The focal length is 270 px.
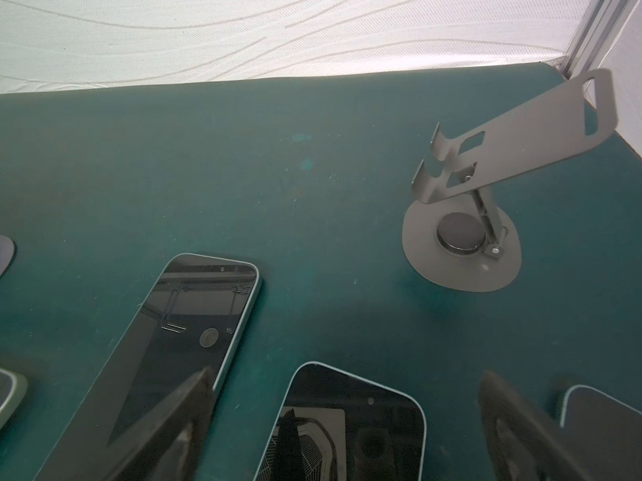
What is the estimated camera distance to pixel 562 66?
33.1cm

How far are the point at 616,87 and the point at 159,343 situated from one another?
519 millimetres

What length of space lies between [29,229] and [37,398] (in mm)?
158

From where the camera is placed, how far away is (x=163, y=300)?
0.200 m

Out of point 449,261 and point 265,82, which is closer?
point 449,261

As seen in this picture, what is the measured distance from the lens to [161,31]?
38.7 cm

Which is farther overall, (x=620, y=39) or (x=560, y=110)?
(x=620, y=39)

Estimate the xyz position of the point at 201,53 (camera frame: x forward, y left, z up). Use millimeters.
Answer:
(399, 171, 253)

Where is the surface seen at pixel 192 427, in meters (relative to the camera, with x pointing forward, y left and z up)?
(0.091, 0.040, -0.056)

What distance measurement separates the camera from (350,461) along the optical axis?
133 mm

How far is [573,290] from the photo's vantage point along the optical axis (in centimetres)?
16.7

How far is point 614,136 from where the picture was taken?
0.245 metres

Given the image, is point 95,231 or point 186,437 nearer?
point 186,437

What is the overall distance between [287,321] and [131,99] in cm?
39.9

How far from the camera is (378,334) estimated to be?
0.168 metres

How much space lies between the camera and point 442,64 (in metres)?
0.355

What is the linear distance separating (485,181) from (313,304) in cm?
12.4

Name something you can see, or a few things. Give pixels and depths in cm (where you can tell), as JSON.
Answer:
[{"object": "empty grey phone stand", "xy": [484, 187]}, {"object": "pale-edged phone", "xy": [346, 429], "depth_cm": 14.0}]
